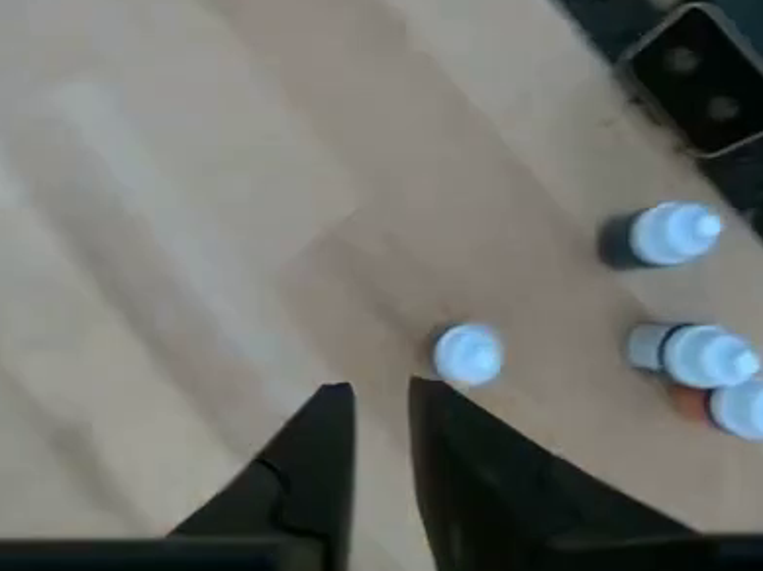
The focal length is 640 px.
**Question:** Is the gap between the fingertips and the bottle at column 707, row 358 smaller than 5 cm? Answer yes or no.
**Answer:** No

